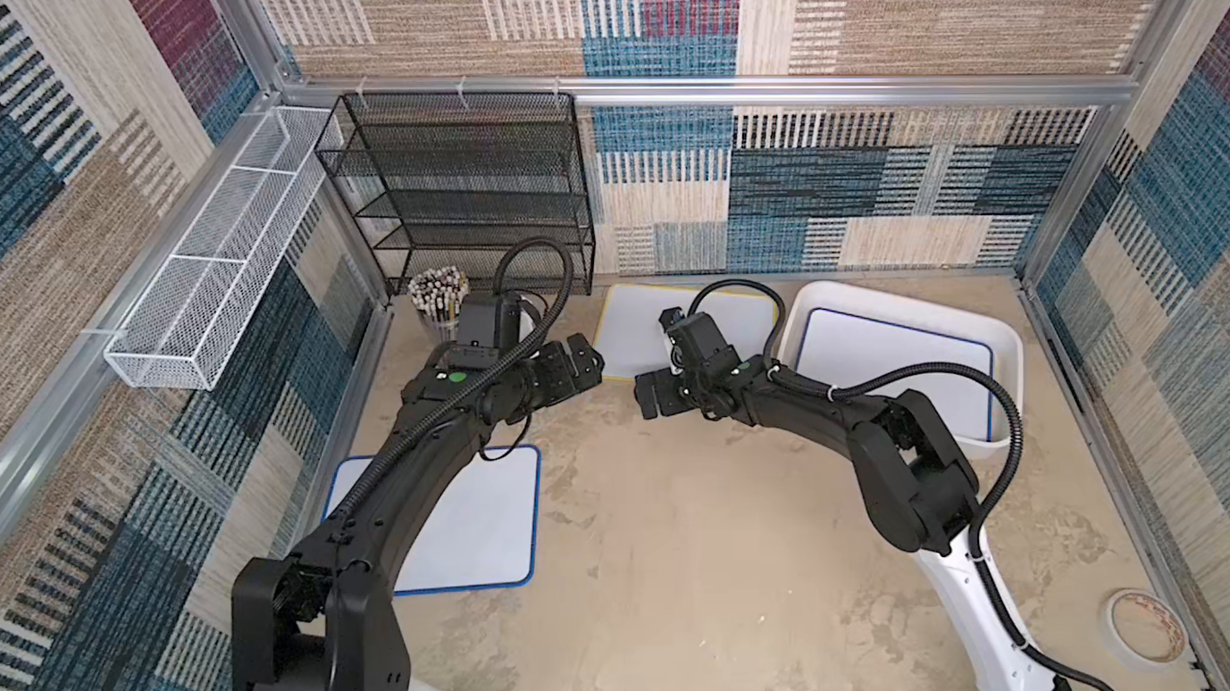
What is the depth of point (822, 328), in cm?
113.5
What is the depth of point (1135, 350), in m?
0.995
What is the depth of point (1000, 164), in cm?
110.3
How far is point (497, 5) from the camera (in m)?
0.881
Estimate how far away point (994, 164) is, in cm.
110.5
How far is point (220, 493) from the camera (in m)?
0.836
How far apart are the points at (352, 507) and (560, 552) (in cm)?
47.2
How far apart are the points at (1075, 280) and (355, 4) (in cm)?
117.0
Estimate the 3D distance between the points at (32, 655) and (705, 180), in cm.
97.0
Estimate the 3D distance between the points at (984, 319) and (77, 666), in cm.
118.6
